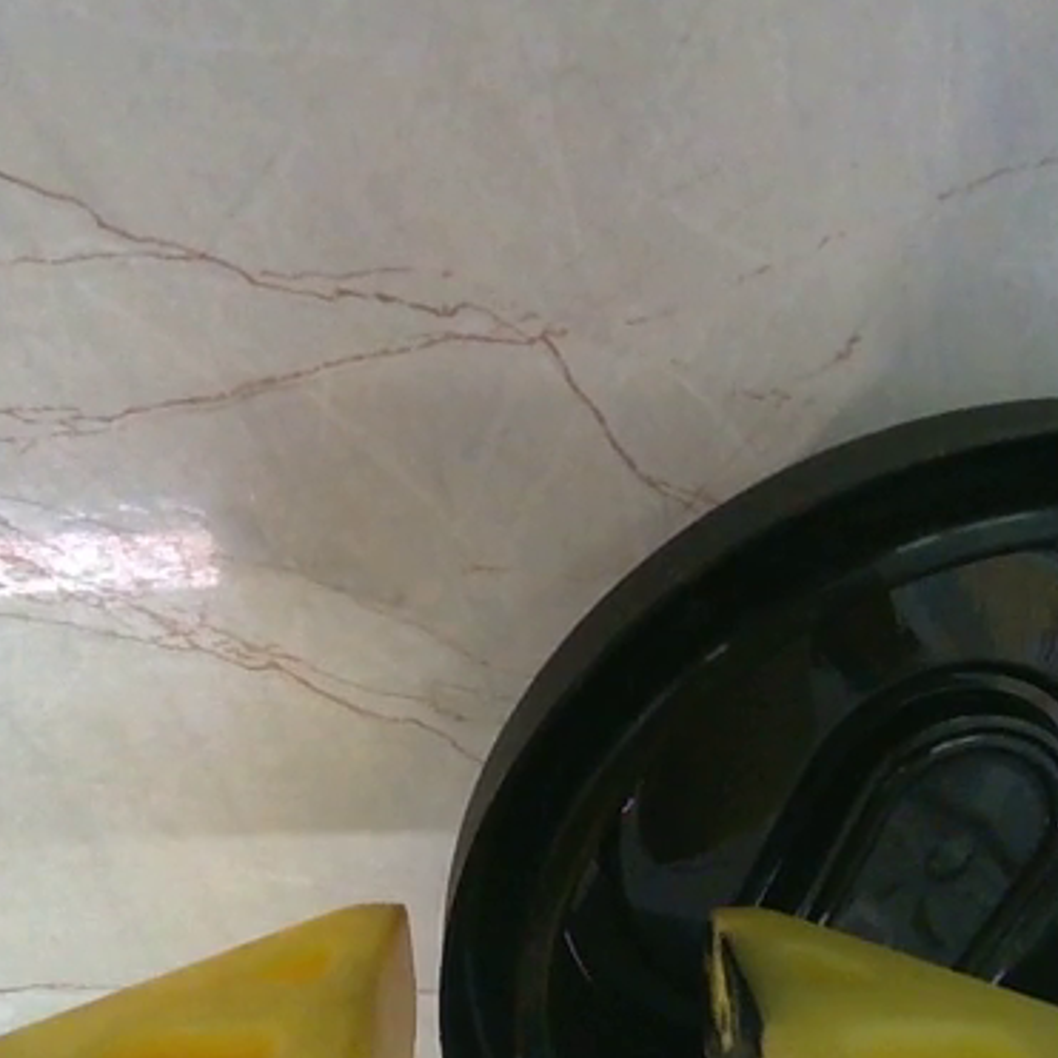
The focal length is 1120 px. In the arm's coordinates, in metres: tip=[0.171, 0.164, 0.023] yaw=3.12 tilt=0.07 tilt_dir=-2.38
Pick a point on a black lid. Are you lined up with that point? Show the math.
Black lid: pixel (1056, 697)
Going straight down, the gripper lands at: (558, 959)
Gap right in the image: about 0.044 m
Gap up in the image: about 0.017 m
Image right, in the arm's axes = (cos(yaw), sin(yaw)) = (cos(3.12), sin(3.12)) = (-1.000, 0.022)
Image up, in the arm's axes = (-sin(yaw), cos(yaw)) = (-0.022, -1.000)
Move = gap right * image right + gap up * image up = 0.044 * (-1.000, 0.022) + 0.017 * (-0.022, -1.000) = (-0.044, -0.016) m
Goal = tip + move = (0.171, 0.164) + (-0.044, -0.016) = (0.127, 0.148) m
Distance to move = sqrt((-0.044)^2 + (-0.016)^2) = 0.047 m
Lined up (within 0.02 m)? 0.047 >= 0.02, so no
